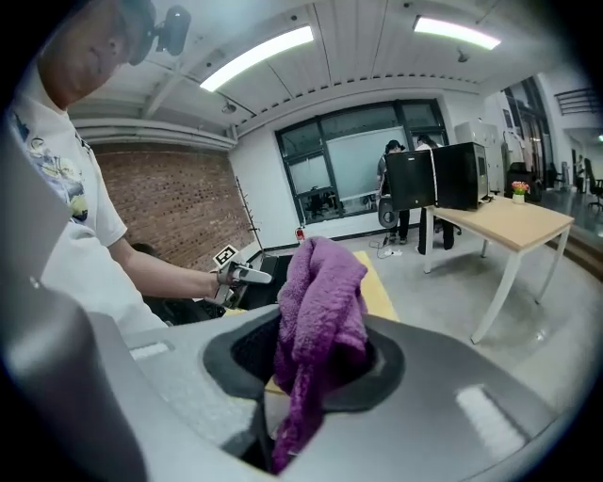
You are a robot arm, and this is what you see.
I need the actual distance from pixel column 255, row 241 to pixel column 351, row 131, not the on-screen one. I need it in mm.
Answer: 3025 mm.
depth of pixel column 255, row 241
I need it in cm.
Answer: 313.1 cm.
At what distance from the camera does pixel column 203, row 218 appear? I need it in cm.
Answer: 194.2 cm.
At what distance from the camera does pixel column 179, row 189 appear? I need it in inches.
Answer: 62.3 in.
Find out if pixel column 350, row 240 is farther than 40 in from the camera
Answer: Yes.
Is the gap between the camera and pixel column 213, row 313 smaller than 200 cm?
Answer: Yes.
